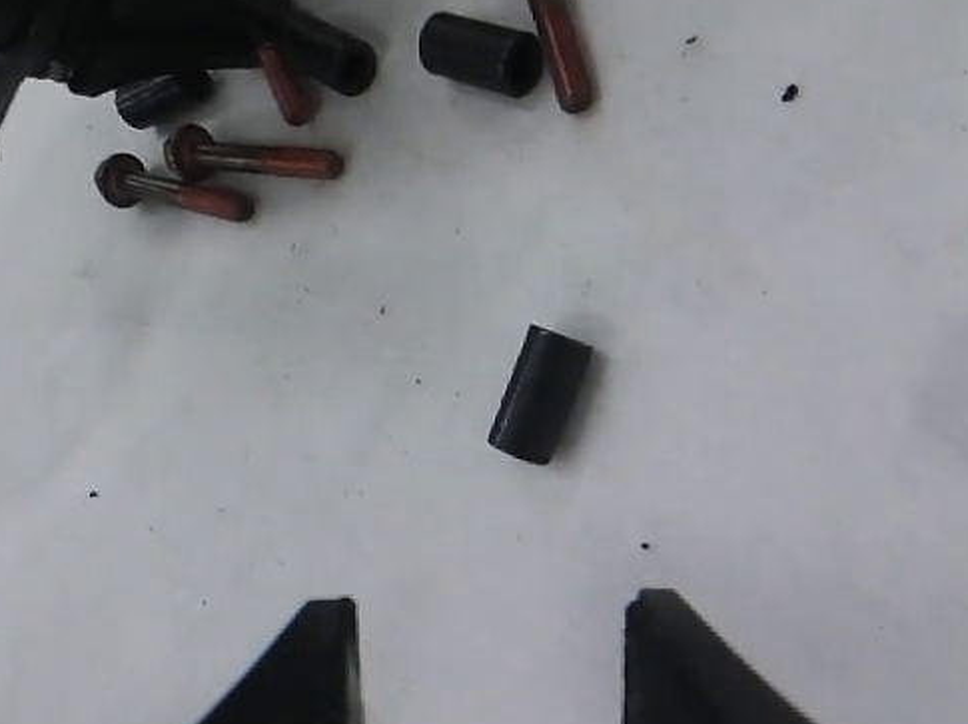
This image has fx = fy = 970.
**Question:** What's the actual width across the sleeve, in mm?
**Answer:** 19 mm

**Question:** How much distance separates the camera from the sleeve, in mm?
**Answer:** 254 mm

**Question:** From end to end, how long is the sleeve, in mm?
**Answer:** 34 mm

